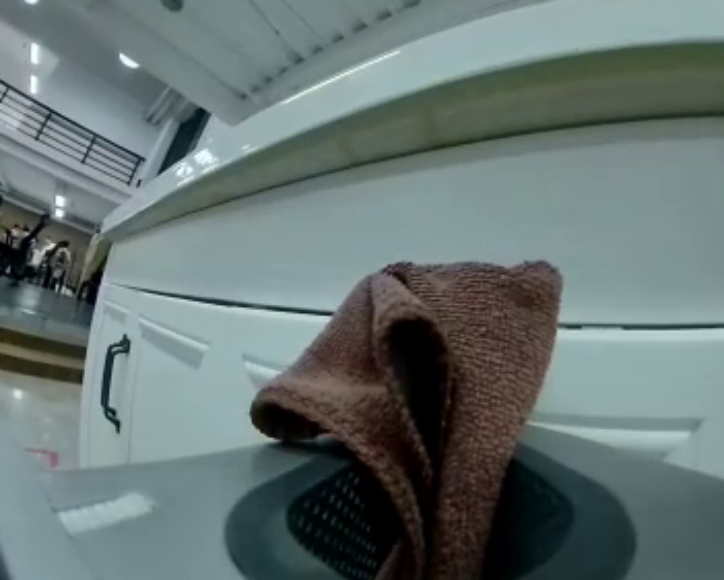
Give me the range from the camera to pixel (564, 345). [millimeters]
93 mm

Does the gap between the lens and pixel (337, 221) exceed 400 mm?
nope

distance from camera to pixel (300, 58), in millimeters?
2556 mm

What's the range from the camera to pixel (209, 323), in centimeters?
26.6 cm

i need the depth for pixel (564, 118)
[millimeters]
110 mm

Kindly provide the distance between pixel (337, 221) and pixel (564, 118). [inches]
5.6 in

